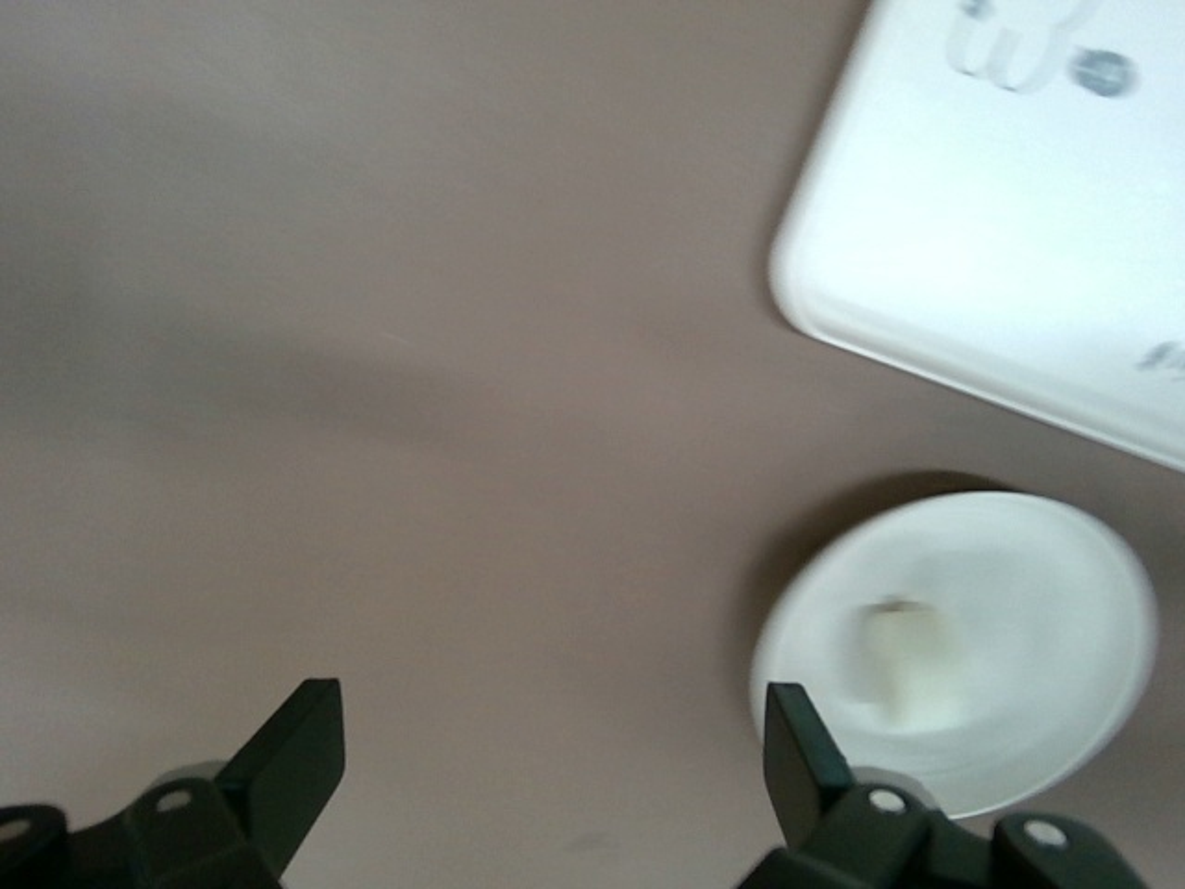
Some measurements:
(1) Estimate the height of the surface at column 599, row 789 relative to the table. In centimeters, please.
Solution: 0.0cm
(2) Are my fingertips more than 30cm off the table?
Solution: no
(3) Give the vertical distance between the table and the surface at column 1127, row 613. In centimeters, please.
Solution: 1.6cm
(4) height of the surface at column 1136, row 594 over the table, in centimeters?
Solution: 1.7cm
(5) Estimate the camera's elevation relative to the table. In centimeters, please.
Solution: 33.1cm
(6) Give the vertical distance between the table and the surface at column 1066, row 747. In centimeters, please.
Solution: 1.9cm
